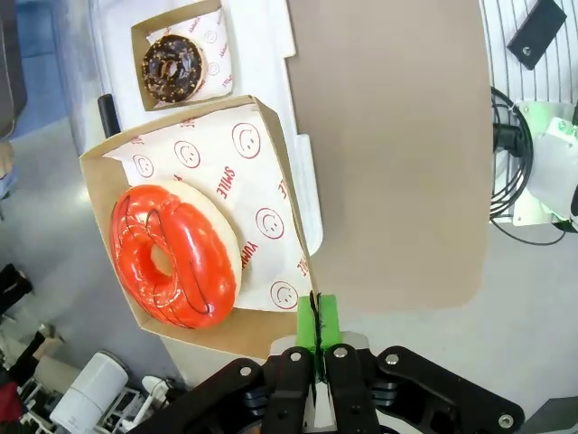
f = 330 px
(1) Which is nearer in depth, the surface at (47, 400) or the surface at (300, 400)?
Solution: The surface at (300, 400) is nearer.
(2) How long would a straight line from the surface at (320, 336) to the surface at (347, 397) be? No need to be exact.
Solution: My estimate is 4 cm.
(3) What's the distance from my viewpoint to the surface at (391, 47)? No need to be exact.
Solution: That's 35 cm.
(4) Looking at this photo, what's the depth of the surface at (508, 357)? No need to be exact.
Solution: Its depth is about 145 cm.
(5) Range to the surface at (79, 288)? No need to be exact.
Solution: It's 219 cm away.
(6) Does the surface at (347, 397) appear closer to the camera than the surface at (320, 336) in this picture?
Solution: yes
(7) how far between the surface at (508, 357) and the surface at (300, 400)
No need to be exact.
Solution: I'd say 199 cm.
